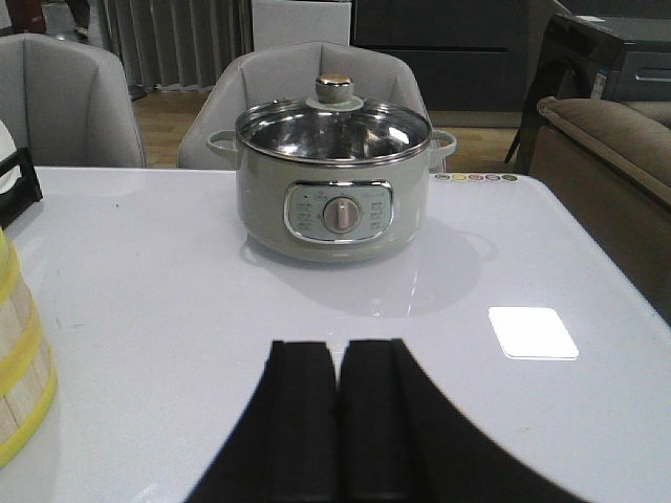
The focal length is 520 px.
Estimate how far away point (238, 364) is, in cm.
47.8
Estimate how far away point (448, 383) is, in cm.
46.6
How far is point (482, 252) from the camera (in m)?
0.661
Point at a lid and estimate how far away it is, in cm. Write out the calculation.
Pixel: (339, 128)
Endpoints: (237, 120), (426, 120)
Size in pixels = 426 - 237 = 189 px
Physical size ≈ 23.2 cm
Distance = focal length * physical size / size in pixels = 520 * 23.2 / 189 = 63.8 cm
